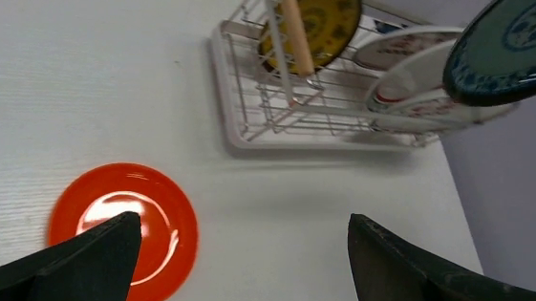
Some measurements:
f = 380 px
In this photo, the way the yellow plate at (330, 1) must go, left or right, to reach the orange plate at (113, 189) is left.
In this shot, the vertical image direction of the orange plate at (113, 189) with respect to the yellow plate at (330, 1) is down.
